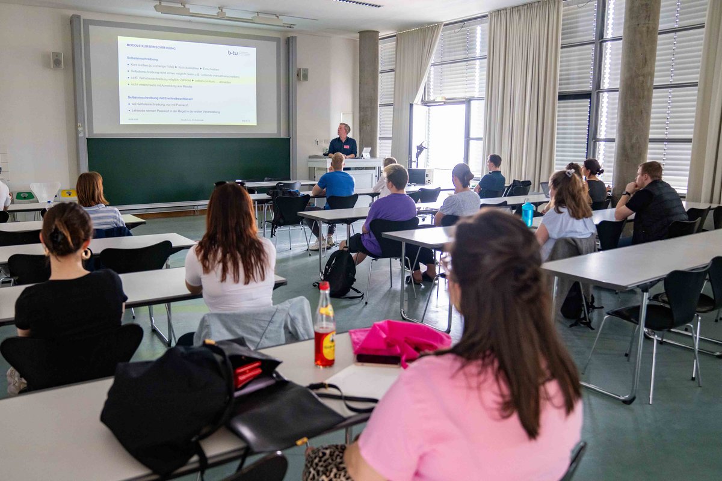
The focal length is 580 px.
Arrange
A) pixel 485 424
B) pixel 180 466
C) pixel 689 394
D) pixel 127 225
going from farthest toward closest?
pixel 127 225 > pixel 689 394 > pixel 180 466 > pixel 485 424

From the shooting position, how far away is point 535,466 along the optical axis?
3.74 feet

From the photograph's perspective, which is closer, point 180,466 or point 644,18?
point 180,466

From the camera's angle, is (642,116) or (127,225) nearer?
(127,225)

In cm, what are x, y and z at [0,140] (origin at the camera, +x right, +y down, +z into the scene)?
(-546, -152, 880)

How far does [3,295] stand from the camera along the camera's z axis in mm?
2777

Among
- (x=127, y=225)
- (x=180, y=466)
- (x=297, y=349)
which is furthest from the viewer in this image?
(x=127, y=225)

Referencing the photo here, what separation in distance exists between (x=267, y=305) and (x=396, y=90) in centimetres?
943

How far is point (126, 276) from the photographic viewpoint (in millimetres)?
3156

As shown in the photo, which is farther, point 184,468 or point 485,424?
point 184,468

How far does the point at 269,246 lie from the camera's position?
264cm

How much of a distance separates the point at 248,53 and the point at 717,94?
24.7ft

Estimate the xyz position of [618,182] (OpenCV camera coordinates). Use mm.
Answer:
(3201, -721, 7219)

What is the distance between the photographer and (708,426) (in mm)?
2951

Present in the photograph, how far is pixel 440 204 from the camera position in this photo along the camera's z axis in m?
6.93

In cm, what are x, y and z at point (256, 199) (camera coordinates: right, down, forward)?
(-133, -52, 738)

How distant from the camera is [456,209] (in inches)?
201

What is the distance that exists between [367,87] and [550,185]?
25.3ft

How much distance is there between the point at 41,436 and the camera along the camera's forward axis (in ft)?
4.92

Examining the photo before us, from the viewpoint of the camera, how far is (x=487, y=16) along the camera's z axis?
9.62 m

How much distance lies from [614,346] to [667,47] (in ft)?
16.7

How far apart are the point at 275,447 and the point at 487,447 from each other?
1.80 feet

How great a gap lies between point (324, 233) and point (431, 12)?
14.5ft
